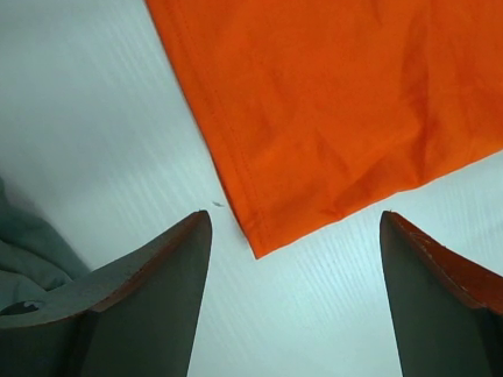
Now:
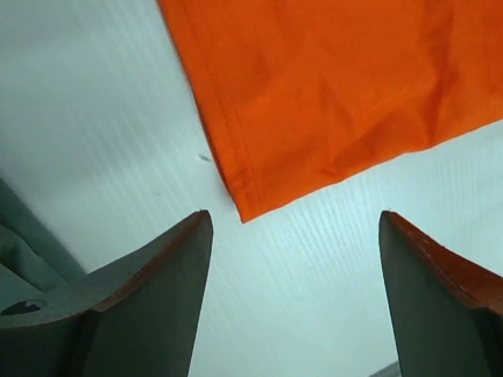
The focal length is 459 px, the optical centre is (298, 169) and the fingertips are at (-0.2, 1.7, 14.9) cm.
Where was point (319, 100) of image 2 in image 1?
[317, 151]
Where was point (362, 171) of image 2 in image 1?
[360, 210]
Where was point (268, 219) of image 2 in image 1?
[277, 256]
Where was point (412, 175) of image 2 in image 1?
[408, 209]
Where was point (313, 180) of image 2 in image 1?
[317, 220]
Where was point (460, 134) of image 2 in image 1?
[447, 172]
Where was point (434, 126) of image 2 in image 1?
[422, 166]
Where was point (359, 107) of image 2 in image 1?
[352, 155]
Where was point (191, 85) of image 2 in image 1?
[207, 144]
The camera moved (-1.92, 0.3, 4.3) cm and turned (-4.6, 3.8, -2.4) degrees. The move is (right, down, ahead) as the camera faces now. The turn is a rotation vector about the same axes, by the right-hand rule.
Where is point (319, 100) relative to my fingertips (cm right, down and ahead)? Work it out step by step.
Same point in image 1: (317, 151)
Lens distortion: small
Corrected for the turn = (317, 151) rotated by (4.6, -3.8, 2.4) degrees = (288, 114)
Parallax in x = 288 − 319 = -31 px
Pixels from centre = 288 − 298 = -10 px
Depth = (focal length × move right − pixels from centre × move ahead) ÷ parallax = (459 × (-1.92) − (-10) × 4.3) ÷ (-31) = (-881.28 − (-43)) ÷ (-31) = -838.28 ÷ (-31) = 27.0 cm
Right of the camera = (x − centre x) × depth ÷ focal length = (319 − 298) × 27.0 ÷ 459 = 1.2 cm
Down from the camera = (y − centre y) × depth ÷ focal length = (100 − 169) × 27.0 ÷ 459 = -4.1 cm
Offset = (right, down, depth) − fingertips = (1.2, -4.1, 27.0) − (-0.2, 1.7, 14.9) = (1.4, -5.8, 12.1) cm
Between the fingers? no
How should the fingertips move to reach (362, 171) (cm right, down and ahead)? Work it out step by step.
Same point in image 1: (360, 210)
Lens distortion: small
Corrected for the turn = (360, 210) rotated by (4.6, -3.8, 2.4) degrees = (328, 175)
Parallax in x = 328 − 362 = -34 px
Pixels from centre = 328 − 298 = 30 px
Depth = (focal length × move right − pixels from centre × move ahead) ÷ parallax = (459 × (-1.92) − 30 × 4.3) ÷ (-34) = (-881.28 − 129) ÷ (-34) = -1010.28 ÷ (-34) = 29.7 cm
Right of the camera = (x − centre x) × depth ÷ focal length = (362 − 298) × 29.7 ÷ 459 = 4.1 cm
Down from the camera = (y − centre y) × depth ÷ focal length = (171 − 169) × 29.7 ÷ 459 = 0.1 cm
Offset = (right, down, depth) − fingertips = (4.1, 0.1, 29.7) − (-0.2, 1.7, 14.9) = (4.3, -1.6, 14.8) cm
Between the fingers? no
